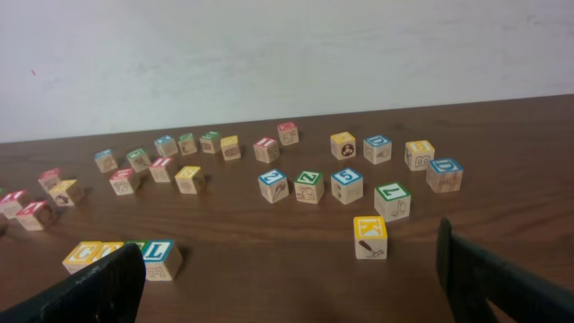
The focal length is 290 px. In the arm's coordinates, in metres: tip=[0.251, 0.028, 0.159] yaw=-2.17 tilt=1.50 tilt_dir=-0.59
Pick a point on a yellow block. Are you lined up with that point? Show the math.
Yellow block: at (83, 256)
Going straight down, the gripper lands: below the picture
Error right in the picture ≈ -0.244 m
Error up in the picture ≈ 0.159 m
Picture right, in the arm's axes = (cos(yaw), sin(yaw)) = (cos(-2.17), sin(-2.17)) = (-0.564, -0.826)
Picture up, in the arm's axes = (-sin(yaw), cos(yaw)) = (0.826, -0.564)
Move = error right × picture right + error up × picture up = -0.244 × (-0.564, -0.826) + 0.159 × (0.826, -0.564) = (0.269, 0.112) m
Target = tip + move = (0.251, 0.028) + (0.269, 0.112) = (0.520, 0.140) m
Distance to move = √(0.269² + 0.112²) = 0.291 m
Lined up (within 0.02 m)? 0.291 ≥ 0.02, so no
